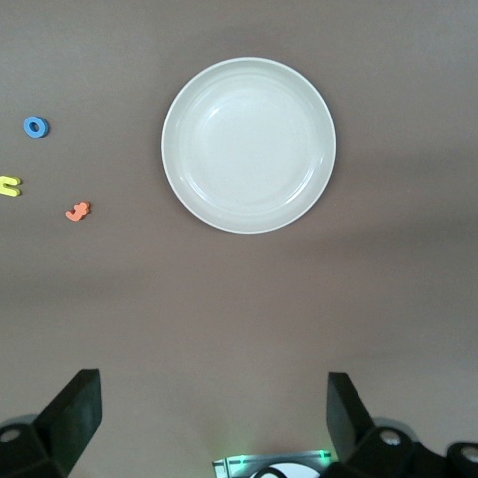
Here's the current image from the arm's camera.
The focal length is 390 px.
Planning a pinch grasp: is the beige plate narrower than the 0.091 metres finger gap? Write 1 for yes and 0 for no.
0
